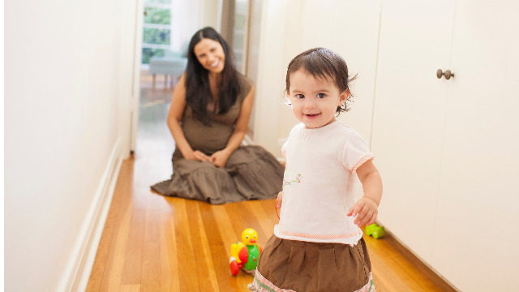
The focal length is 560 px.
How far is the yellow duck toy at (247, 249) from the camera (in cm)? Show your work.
Endpoints: (247, 228), (248, 273)
True span ≈ 15.4 cm
Span in pixels = √((248 - 247)² + (273 - 228)²) = 45 px
Distance = focal length × true span / span in pixels = 560 × 15.4 / 45 = 191.6 cm
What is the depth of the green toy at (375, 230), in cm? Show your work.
Endpoints: (364, 230), (385, 231)
True span ≈ 8.4 cm
Span in pixels = √((385 - 364)² + (231 - 230)²) = 21 px
Distance = focal length × true span / span in pixels = 560 × 8.4 / 21 = 224.0 cm
